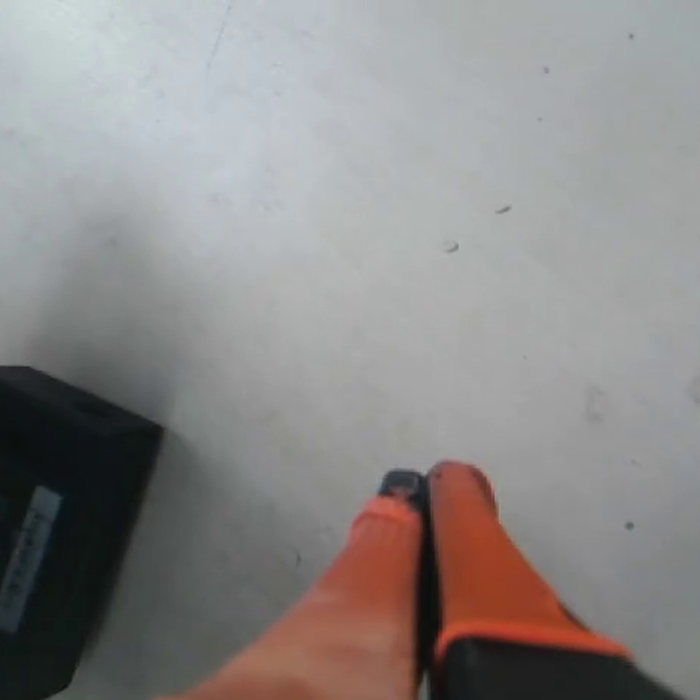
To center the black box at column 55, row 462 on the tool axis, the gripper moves 103 mm left and 35 mm down.
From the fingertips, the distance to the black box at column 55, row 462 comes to 135 mm.
